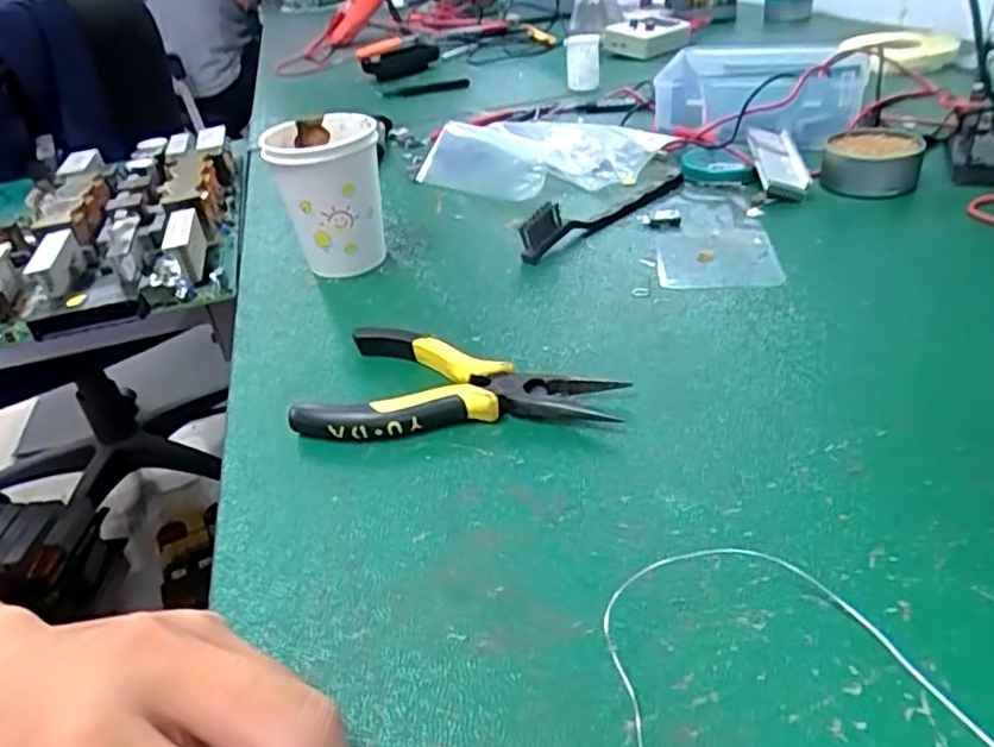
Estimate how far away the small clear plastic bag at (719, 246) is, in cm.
49.5
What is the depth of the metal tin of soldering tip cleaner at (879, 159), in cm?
52.0
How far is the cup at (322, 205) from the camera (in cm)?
48.5
